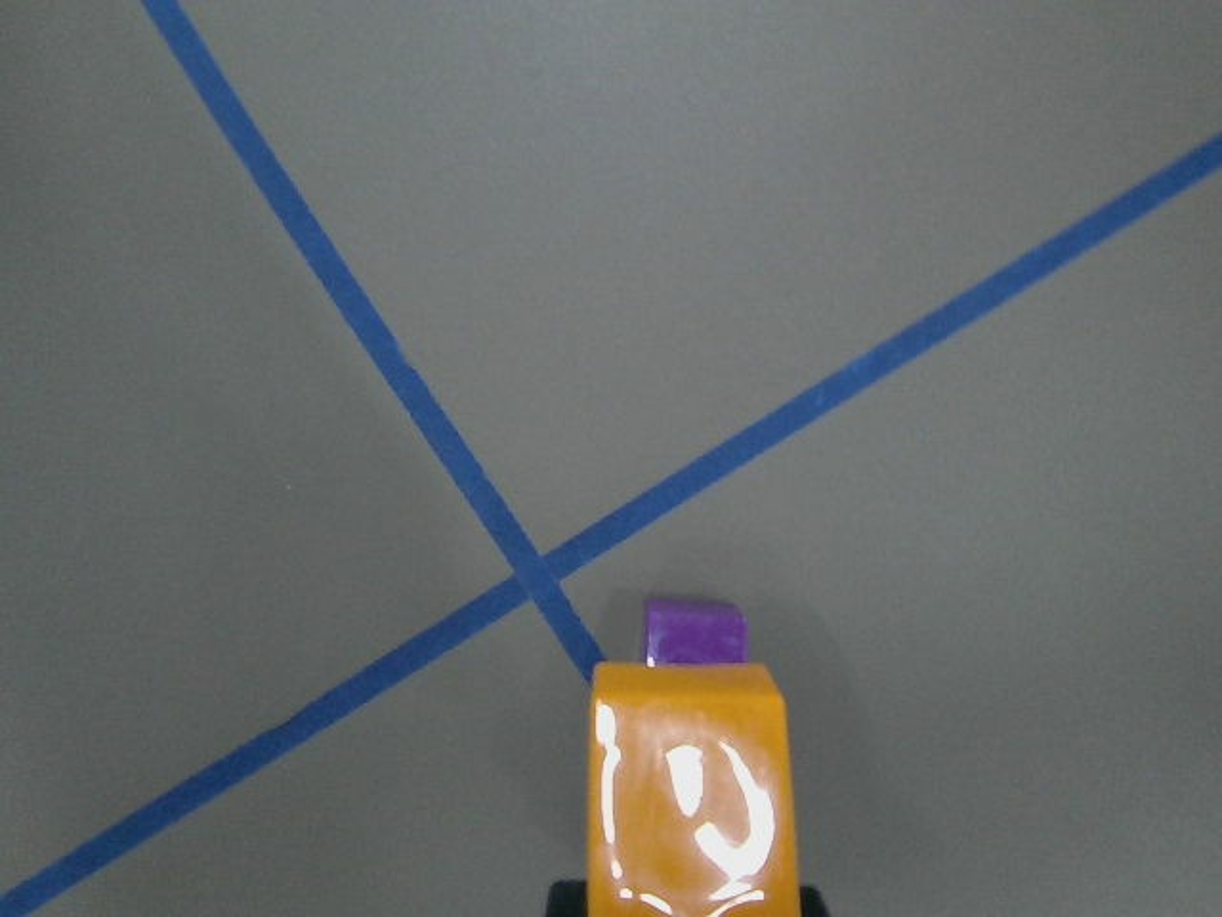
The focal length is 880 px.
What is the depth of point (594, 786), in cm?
16.3
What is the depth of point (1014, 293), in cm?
28.6
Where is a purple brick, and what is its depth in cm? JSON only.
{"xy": [684, 631], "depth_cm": 26.8}
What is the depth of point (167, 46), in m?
0.28
